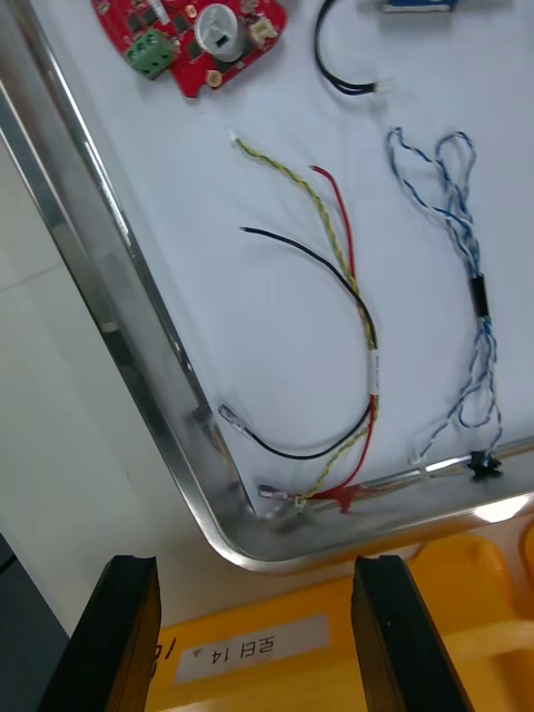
distance from the surface at column 166, row 441 to the surface at column 117, row 180 is roughly 0.126 metres
The surface at column 286, row 193 lies at a distance from the round red circuit board at column 188, row 39 of about 0.073 metres.
The camera is separated from the metal tray at column 122, row 322 by 0.201 metres.
The camera sees the surface at column 488, row 280 at a depth of 0.204 metres.
In this photo, of the surface at column 213, row 439 and the surface at column 286, row 193, the one closer to the camera is the surface at column 286, row 193.
In this image, the depth of the round red circuit board at column 188, row 39 is roughly 0.180 metres.
The surface at column 117, row 180 is at a depth of 0.206 metres.
